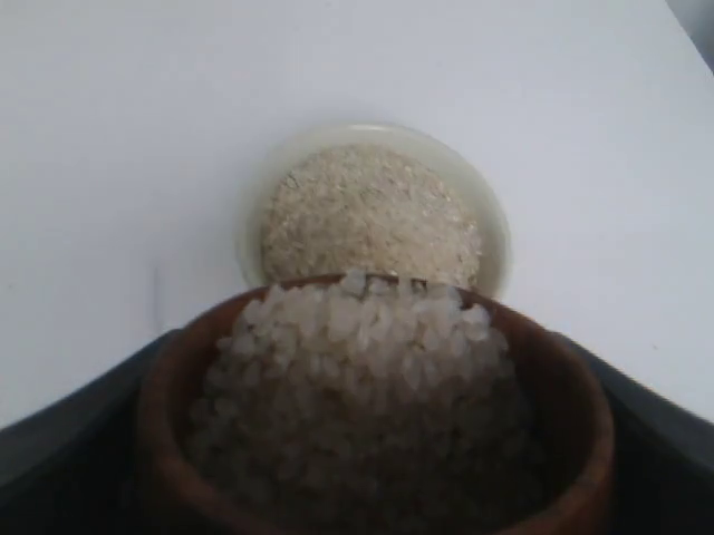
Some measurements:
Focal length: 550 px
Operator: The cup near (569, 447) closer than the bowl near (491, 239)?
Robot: Yes.
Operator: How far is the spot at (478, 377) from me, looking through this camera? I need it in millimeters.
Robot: 107
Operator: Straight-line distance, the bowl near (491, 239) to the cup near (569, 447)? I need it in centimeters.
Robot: 17
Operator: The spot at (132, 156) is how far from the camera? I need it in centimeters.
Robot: 32
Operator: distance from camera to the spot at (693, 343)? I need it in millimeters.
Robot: 295
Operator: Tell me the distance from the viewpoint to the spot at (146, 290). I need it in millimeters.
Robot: 278
